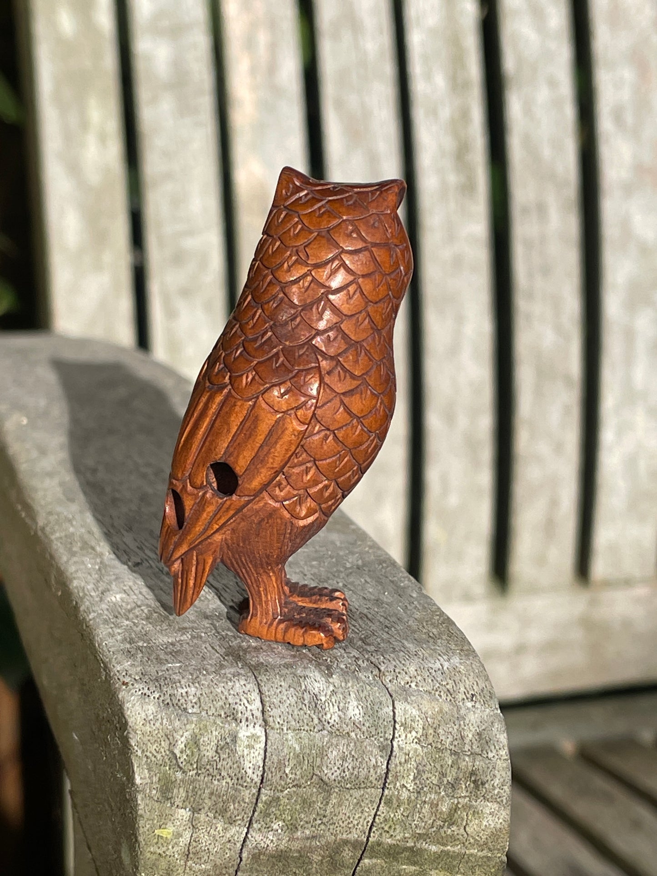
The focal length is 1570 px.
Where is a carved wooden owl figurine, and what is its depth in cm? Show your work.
Position in the image: (289, 402)
Opposite edges: (240, 630), (348, 185)
Size in pixels = sqrt((348 - 240)^2 + (630 - 185)^2) = 458 px
Real size: about 7.7 cm
Distance = focal length * real size / size in pixels = 1570 * 7.7 / 458 = 26.4 cm
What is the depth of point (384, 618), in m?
0.281
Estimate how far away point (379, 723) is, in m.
0.255
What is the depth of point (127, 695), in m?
0.251
